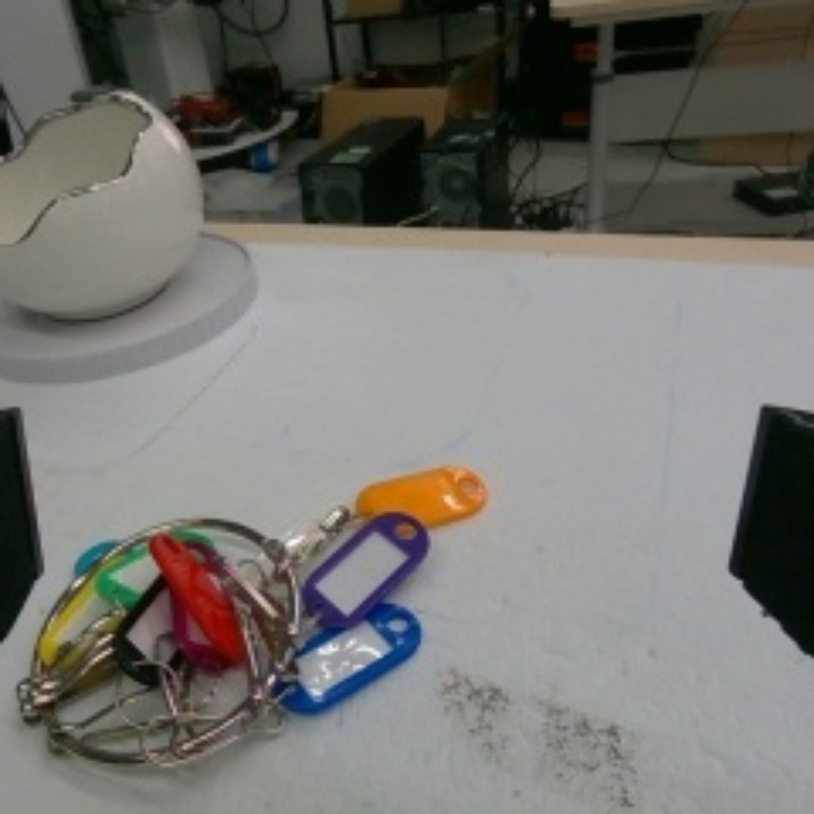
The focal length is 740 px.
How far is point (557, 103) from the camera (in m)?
2.68
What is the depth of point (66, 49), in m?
1.92
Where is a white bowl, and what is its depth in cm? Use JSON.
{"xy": [79, 211], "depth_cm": 34.4}
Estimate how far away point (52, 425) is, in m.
0.34
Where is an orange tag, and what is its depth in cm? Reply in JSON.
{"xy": [439, 496], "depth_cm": 25.7}
